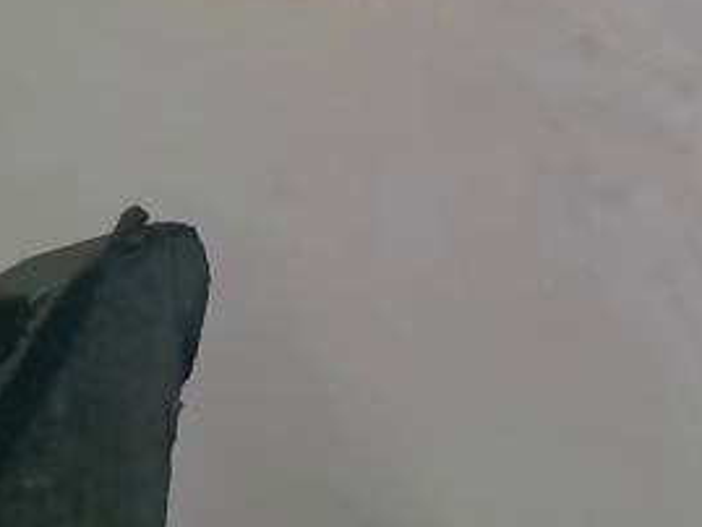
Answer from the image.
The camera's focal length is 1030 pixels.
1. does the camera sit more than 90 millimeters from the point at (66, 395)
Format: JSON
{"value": false}
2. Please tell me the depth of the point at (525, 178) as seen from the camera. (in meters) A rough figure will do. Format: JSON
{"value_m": 0.20}
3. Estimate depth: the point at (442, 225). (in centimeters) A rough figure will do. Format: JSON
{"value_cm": 19}
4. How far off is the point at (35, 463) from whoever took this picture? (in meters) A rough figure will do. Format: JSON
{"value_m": 0.07}
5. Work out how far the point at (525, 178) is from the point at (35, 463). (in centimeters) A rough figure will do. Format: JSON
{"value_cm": 15}
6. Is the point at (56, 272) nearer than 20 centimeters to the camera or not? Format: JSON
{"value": true}
